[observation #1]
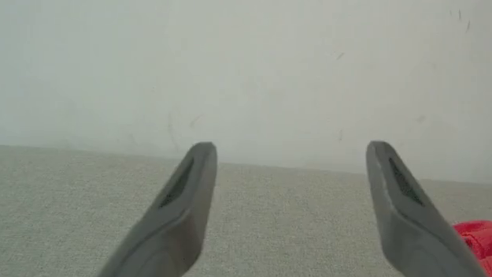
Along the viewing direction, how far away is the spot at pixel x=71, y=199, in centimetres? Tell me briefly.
Looks like 39.7 centimetres.

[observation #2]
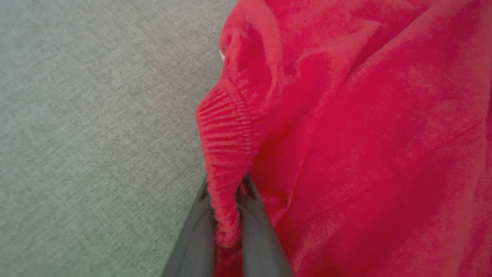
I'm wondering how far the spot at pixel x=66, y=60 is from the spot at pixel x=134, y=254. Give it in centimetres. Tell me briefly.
Roughly 11.4 centimetres.

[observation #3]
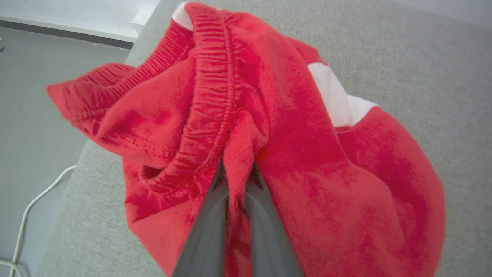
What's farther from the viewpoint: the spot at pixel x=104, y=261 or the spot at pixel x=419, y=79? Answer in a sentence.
The spot at pixel x=419, y=79, it's more distant.

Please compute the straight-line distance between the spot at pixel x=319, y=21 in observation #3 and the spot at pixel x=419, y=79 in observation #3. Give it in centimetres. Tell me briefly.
Somewhere around 12.7 centimetres.

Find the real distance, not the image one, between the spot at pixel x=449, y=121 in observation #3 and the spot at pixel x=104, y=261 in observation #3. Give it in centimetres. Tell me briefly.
33.2 centimetres

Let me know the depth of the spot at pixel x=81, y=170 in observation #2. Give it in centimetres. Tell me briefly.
Close to 9.8 centimetres.

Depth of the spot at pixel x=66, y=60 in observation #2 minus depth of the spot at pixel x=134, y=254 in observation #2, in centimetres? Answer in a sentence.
The gap is 2.8 centimetres.

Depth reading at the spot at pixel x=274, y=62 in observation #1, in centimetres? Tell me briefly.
About 54.7 centimetres.

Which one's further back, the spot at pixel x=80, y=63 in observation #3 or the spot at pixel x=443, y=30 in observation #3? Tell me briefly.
Farther: the spot at pixel x=80, y=63 in observation #3

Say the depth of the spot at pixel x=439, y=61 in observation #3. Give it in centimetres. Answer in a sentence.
It's 19.5 centimetres away.

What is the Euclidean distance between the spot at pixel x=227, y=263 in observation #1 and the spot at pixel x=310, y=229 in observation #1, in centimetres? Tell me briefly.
Best guess: 8.7 centimetres.

